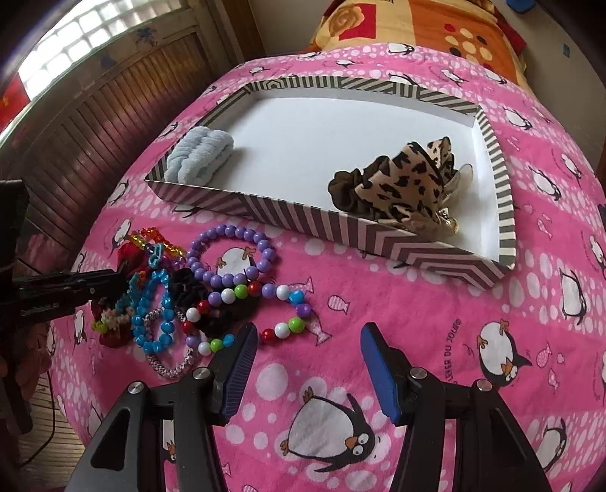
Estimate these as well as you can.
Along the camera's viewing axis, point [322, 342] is 13 cm out.
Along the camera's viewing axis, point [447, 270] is 13 cm out.
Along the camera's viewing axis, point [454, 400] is 6 cm out.
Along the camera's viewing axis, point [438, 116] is 21 cm out.
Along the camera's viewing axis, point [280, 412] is 12 cm out.
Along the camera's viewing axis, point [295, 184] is 19 cm out.
